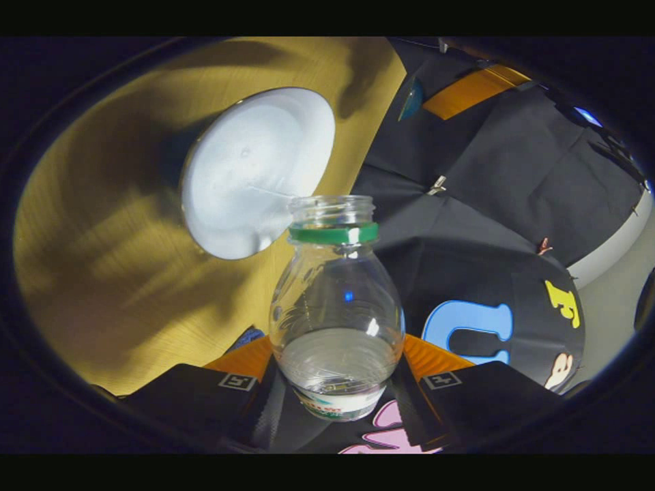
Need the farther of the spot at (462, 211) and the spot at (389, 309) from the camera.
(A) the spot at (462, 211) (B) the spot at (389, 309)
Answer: (A) the spot at (462, 211)
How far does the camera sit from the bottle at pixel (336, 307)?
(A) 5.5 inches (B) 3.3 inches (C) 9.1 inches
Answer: (B) 3.3 inches
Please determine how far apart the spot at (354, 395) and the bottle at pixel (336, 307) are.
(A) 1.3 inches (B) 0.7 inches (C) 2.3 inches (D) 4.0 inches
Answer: (C) 2.3 inches
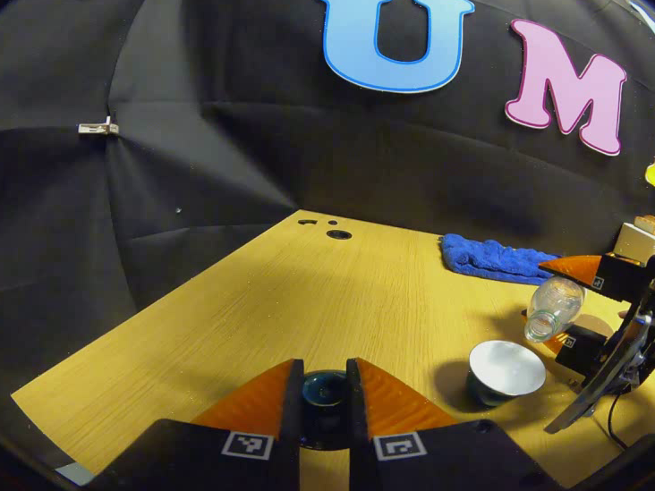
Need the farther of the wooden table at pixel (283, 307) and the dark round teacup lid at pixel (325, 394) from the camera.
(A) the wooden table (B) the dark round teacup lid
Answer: (A) the wooden table
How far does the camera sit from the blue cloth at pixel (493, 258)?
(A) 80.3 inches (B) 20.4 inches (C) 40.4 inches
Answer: (B) 20.4 inches
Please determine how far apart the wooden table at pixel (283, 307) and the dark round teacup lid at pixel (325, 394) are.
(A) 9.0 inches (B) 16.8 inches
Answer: (A) 9.0 inches
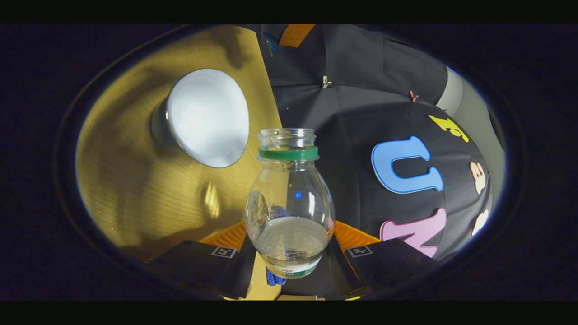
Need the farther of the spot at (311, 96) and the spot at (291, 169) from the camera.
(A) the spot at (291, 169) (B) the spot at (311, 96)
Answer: (B) the spot at (311, 96)
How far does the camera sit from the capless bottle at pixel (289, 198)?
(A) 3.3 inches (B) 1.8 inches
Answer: (A) 3.3 inches
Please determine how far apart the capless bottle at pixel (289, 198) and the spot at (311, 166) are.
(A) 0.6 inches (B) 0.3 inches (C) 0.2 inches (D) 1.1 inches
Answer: (D) 1.1 inches
